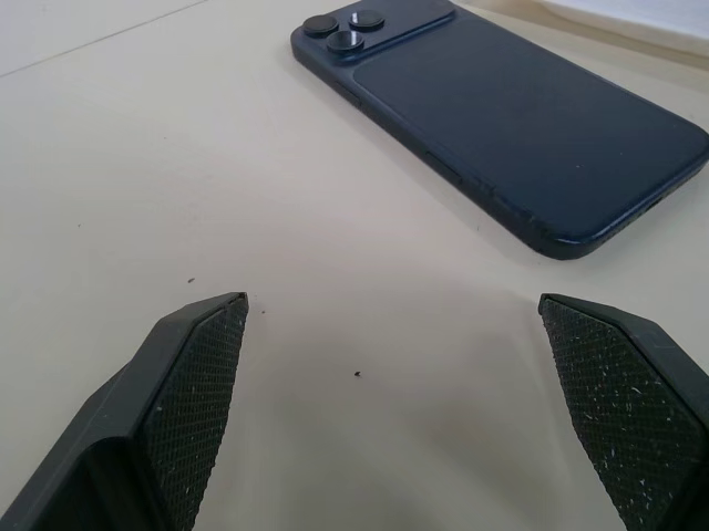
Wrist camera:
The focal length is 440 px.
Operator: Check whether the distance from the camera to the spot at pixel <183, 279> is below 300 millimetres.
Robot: Yes.
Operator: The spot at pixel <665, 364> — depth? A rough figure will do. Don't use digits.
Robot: Sixty-five millimetres.
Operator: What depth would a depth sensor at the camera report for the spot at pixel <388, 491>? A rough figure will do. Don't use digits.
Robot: Eighty-nine millimetres.
